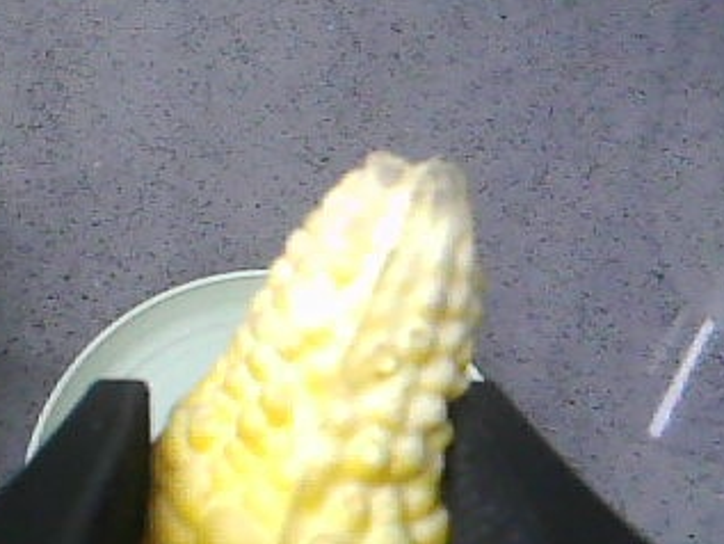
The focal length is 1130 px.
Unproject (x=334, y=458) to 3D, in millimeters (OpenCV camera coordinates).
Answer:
(-3, 18, 114)

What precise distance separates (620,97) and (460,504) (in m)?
0.560

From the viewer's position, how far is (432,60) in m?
0.646

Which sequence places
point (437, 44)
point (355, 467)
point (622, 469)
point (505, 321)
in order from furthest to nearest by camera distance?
1. point (437, 44)
2. point (505, 321)
3. point (622, 469)
4. point (355, 467)

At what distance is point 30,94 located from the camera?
597mm

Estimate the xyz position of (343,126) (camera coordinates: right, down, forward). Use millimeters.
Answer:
(-10, -78, 608)

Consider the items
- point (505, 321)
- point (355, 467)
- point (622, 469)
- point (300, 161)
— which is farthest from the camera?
point (300, 161)

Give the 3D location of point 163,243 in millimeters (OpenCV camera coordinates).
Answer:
(-97, -14, 550)

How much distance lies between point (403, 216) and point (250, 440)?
0.027m

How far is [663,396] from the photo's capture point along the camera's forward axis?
53.4cm

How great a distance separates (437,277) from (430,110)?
513 mm

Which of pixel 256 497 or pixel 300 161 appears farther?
pixel 300 161

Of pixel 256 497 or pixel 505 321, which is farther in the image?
pixel 505 321

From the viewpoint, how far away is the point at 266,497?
0.114 meters

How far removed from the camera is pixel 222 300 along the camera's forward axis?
50.8 centimetres

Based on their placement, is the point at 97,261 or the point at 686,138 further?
the point at 686,138

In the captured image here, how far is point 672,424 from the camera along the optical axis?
0.526m

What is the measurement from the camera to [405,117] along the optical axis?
0.617 meters

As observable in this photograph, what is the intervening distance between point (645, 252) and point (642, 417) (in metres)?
0.093

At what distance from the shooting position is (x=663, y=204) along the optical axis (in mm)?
600

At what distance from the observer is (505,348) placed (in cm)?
53.9

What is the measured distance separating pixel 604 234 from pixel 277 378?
48.8cm
